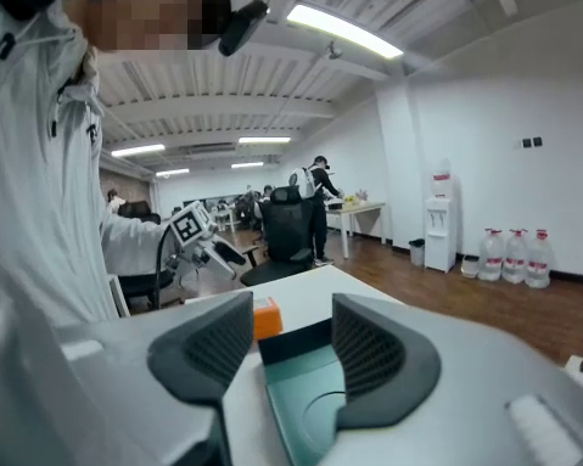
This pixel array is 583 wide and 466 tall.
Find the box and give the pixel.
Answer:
[302,404]

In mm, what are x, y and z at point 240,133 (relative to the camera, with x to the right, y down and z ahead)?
(-1140, -2158, 3591)

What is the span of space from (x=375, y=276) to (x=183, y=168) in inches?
188.55

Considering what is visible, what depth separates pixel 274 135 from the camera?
3821 millimetres

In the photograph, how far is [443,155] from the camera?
1615 mm

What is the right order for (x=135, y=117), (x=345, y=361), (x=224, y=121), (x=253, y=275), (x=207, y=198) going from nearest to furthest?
1. (x=345, y=361)
2. (x=253, y=275)
3. (x=135, y=117)
4. (x=224, y=121)
5. (x=207, y=198)

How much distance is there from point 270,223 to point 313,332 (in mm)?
1166

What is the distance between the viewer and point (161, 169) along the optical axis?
4.078 m

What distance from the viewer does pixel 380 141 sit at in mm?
2372

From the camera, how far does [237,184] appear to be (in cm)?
470.1

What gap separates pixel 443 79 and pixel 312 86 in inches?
72.82

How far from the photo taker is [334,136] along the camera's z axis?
3.225m

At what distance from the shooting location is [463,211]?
1.601m

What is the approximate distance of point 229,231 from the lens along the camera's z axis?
440.5cm

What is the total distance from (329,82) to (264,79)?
999 mm

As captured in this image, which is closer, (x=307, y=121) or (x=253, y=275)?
(x=253, y=275)

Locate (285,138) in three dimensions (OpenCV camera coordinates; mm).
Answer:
(-149, -2157, 3844)

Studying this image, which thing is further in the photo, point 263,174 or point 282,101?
point 263,174
